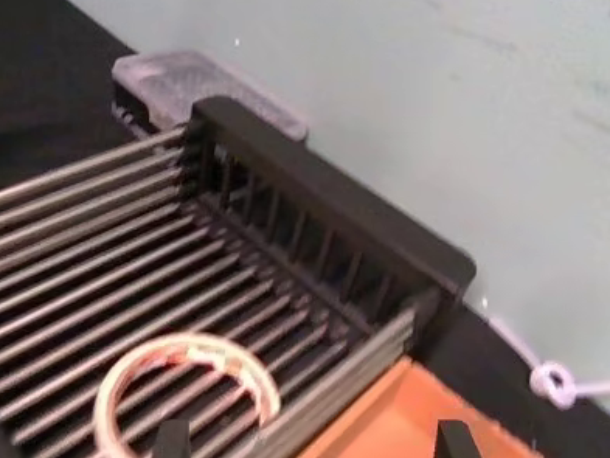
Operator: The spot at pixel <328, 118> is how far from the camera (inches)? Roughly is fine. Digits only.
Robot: 19
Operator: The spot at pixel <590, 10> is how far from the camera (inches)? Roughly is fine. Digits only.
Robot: 12
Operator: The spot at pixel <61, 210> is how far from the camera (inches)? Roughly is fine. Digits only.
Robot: 14
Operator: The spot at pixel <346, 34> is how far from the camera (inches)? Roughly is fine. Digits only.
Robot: 17
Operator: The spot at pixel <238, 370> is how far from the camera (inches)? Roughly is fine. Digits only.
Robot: 13
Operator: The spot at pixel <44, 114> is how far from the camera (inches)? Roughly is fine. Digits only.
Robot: 21
